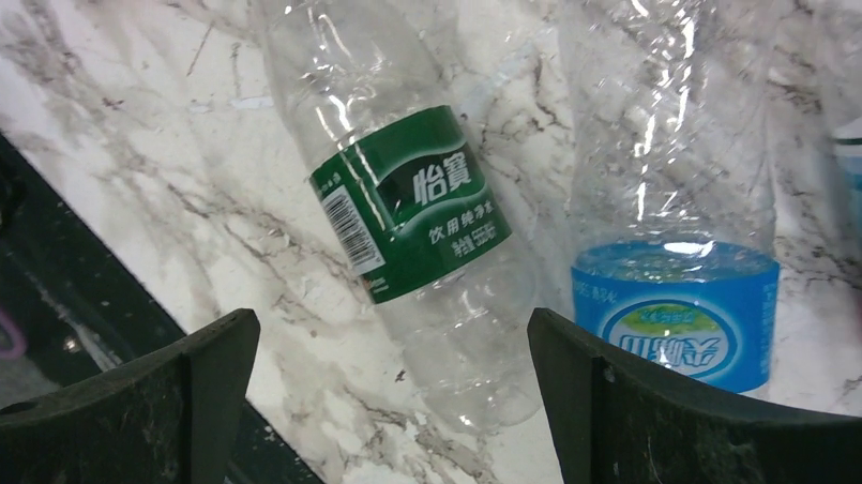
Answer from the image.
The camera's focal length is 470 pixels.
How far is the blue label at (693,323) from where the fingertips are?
9.4 cm.
